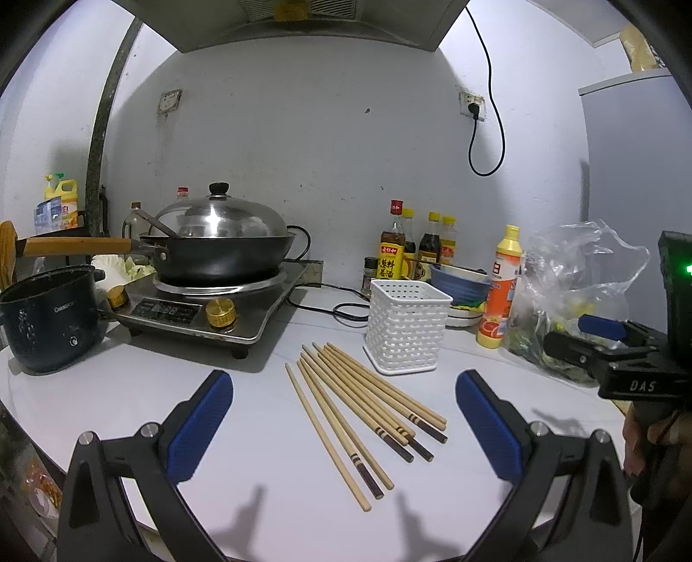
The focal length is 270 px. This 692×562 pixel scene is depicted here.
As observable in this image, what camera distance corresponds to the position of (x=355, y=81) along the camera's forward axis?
0.604 m

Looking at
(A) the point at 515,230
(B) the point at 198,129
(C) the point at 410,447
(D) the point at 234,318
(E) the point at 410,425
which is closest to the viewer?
(C) the point at 410,447

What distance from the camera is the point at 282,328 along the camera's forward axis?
1.603 ft

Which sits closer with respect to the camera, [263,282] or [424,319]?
[424,319]

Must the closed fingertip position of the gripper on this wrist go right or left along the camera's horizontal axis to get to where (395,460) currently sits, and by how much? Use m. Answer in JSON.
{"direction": "right", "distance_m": 0.052}

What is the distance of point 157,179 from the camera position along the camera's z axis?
2.225ft

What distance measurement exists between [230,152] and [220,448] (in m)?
0.772

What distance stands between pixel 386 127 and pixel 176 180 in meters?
0.681

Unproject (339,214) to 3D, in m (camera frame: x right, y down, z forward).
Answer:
(-0.009, -0.227, 0.729)

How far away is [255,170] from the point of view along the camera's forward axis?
2.256ft

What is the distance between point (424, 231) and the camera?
73.9 cm

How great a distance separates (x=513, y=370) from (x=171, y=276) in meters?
0.608

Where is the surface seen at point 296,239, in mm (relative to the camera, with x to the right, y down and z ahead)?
(-135, -161, 749)

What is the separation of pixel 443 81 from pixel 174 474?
3.207 ft

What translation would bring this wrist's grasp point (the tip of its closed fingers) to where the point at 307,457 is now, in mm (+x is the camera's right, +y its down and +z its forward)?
(-33, 120, 87)

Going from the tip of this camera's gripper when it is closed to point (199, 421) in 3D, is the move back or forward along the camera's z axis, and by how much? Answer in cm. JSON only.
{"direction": "back", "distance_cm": 5.6}

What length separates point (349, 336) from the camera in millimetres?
485

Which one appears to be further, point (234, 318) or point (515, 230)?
point (515, 230)

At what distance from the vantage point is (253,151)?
0.670m

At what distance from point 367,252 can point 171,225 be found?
1.750ft

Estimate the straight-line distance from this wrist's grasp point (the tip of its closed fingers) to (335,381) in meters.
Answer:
0.227

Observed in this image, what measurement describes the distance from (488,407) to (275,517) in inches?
7.26

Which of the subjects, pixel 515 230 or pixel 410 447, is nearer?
pixel 410 447

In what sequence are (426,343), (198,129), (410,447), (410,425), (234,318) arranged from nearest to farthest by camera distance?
(410,447), (410,425), (234,318), (426,343), (198,129)

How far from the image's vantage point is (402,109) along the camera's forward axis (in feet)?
2.070

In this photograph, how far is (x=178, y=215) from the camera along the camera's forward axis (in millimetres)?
365

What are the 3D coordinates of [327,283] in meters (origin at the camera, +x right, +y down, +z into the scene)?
(-0.045, -0.034, 0.786)
